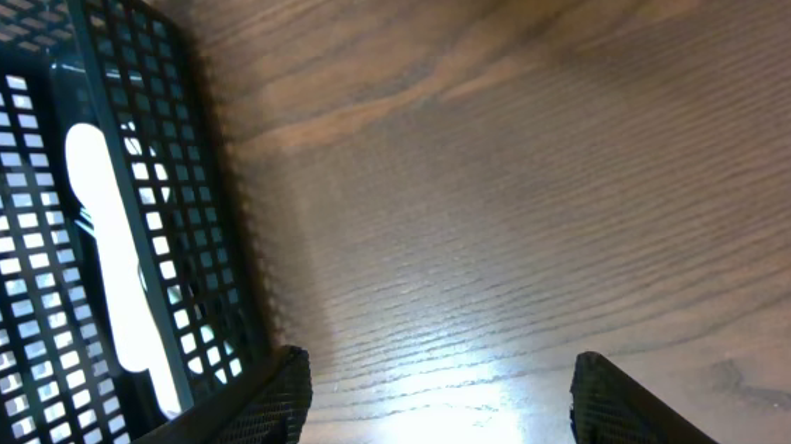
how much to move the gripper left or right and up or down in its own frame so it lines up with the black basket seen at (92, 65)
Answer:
Shift 15.3 cm to the left and 5.0 cm up.
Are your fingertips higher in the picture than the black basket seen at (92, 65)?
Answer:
No.
